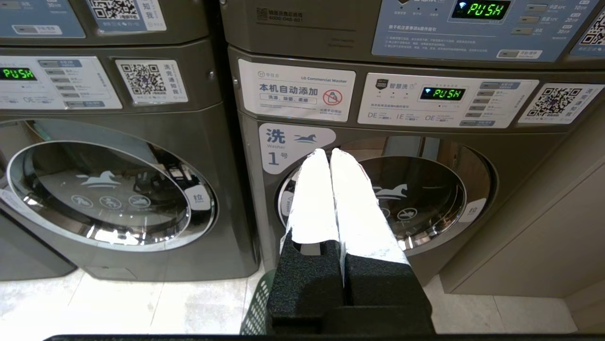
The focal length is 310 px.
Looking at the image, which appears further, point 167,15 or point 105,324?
point 105,324

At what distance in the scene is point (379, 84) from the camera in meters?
0.490

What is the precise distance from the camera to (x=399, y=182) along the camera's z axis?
71.8 centimetres

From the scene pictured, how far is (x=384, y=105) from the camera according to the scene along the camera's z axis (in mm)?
521

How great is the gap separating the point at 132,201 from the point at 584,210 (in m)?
1.180

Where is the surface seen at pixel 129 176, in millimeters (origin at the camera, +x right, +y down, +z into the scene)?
(-415, 13, 736)

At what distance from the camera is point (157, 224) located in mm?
893

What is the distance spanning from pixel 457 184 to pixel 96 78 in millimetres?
771

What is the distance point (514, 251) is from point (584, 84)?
0.636 m

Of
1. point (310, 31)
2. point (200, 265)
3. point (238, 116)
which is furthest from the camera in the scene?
point (200, 265)

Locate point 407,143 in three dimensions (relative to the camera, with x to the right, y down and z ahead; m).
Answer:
(0.205, -0.054, 0.603)

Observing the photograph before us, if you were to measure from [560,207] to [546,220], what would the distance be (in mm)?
67

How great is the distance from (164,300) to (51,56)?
0.979 meters

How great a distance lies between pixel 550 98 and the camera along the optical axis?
0.525 meters

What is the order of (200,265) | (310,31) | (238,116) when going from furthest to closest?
(200,265) > (238,116) > (310,31)

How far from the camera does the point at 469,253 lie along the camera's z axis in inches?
42.03

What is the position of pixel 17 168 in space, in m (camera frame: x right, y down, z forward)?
(-0.651, -0.007, 0.697)

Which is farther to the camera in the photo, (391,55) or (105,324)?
(105,324)

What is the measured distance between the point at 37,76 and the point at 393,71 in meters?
0.578

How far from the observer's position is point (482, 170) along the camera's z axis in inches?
26.84

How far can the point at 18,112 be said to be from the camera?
55.9cm

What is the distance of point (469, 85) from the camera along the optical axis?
488 millimetres
